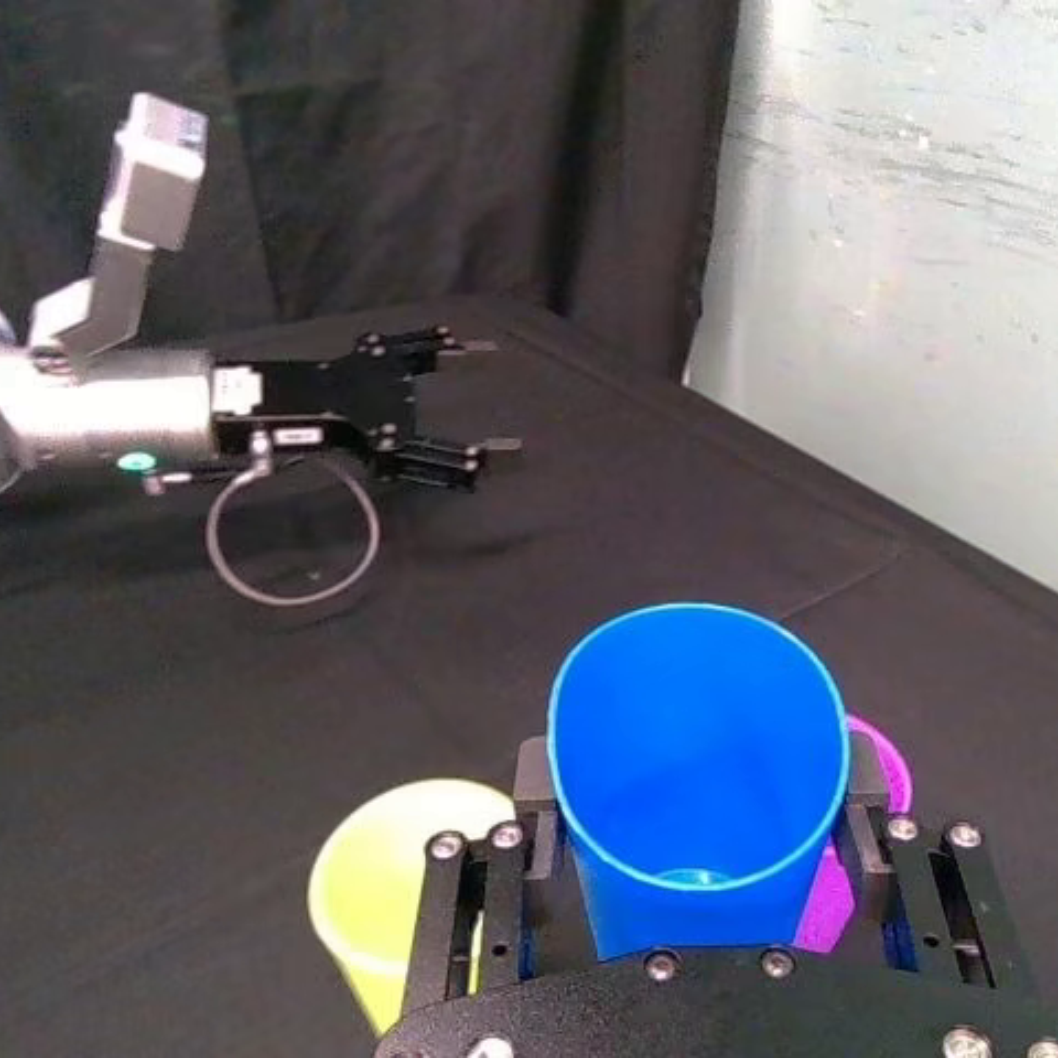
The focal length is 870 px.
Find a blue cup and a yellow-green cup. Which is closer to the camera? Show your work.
Blue cup: at (695, 772), depth ≈ 20.3 cm
Yellow-green cup: at (402, 871), depth ≈ 27.2 cm
Compare the depths: 20.3 < 27.2
Closer to the camera: blue cup
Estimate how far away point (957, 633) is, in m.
0.483
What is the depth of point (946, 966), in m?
0.139
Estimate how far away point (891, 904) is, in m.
0.153
